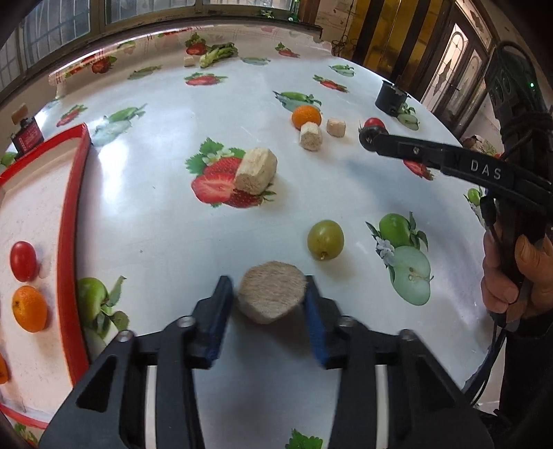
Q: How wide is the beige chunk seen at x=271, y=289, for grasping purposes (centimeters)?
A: 3.7
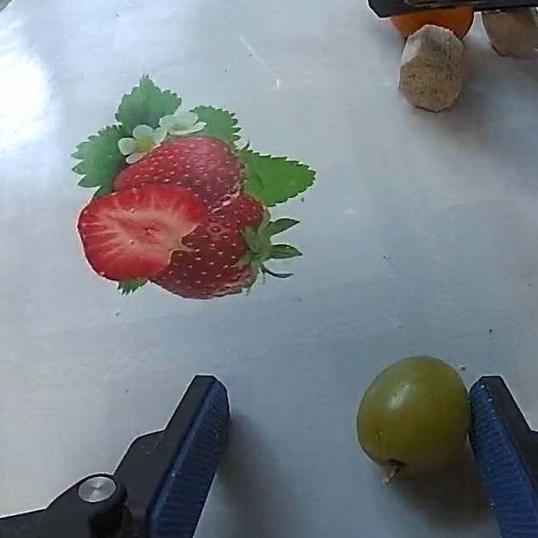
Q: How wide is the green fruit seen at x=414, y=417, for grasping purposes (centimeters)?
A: 2.5
